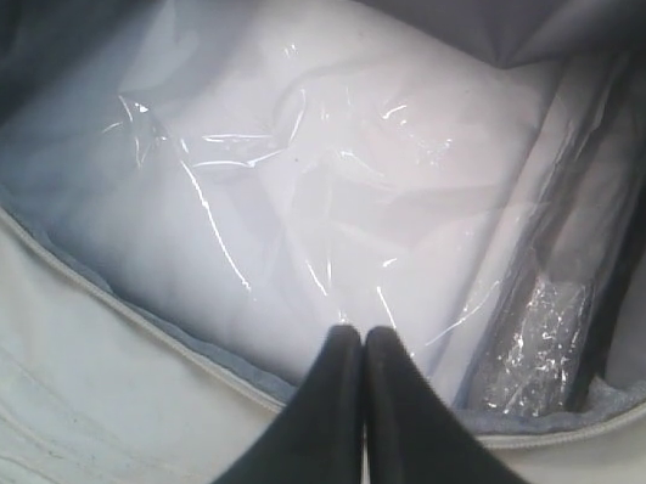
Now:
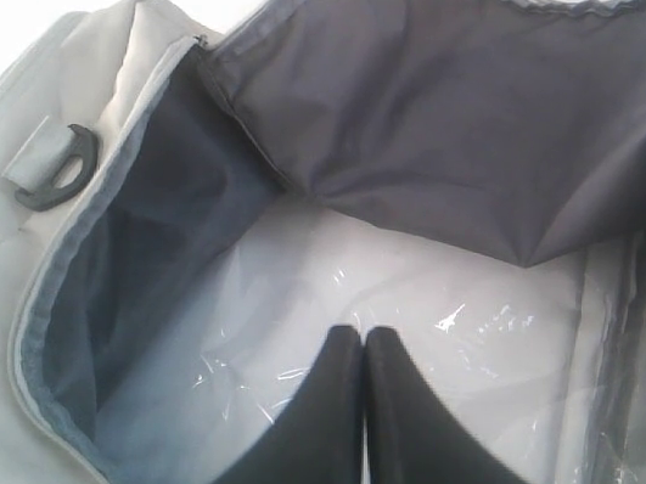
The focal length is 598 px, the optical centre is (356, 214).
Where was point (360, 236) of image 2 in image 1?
[322, 6]
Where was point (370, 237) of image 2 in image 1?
[333, 10]
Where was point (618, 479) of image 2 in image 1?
[537, 290]
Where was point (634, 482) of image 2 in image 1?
[553, 294]
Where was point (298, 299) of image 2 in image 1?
[240, 61]
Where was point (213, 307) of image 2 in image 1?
[139, 47]
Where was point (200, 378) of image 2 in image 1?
[115, 121]
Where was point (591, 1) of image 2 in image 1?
out of view
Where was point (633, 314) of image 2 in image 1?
[591, 143]
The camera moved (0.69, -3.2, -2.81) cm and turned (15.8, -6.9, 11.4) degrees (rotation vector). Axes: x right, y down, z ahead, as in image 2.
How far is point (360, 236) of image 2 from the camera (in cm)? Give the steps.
In image 1: (322, 6)
Lens distortion: small
Without the rotation = (322, 6) rotated by (-15.8, 6.9, -11.4) degrees = (372, 181)
Parallax in y = 181 − 236 = -55 px
Pixels from centre = 181 − 214 = -33 px
Depth = (focal length × move down − pixels from centre × move ahead) / parallax = (598 × (-3.2) − (-33) × (-2.81)) / (-55) = (-1913.6 − 92.73) / (-55) = -2006.33 / (-55) = 36.5 cm
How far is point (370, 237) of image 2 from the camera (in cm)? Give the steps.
In image 1: (333, 10)
Lens distortion: small
Without the rotation = (333, 10) rotated by (-15.8, 6.9, -11.4) degrees = (382, 183)
Parallax in y = 183 − 237 = -54 px
Pixels from centre = 183 − 214 = -31 px
Depth = (focal length × move down − pixels from centre × move ahead) / parallax = (598 × (-3.2) − (-31) × (-2.81)) / (-54) = (-1913.6 − 87.11) / (-54) = -2000.71 / (-54) = 37.1 cm
